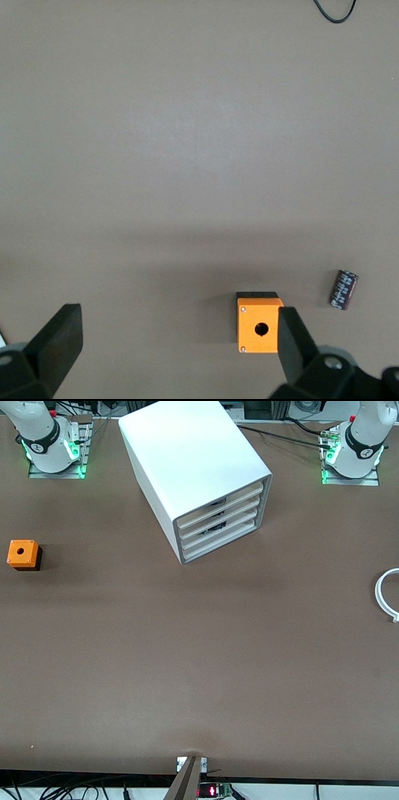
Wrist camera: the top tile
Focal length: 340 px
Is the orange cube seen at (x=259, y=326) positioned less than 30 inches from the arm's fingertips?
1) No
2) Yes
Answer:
2
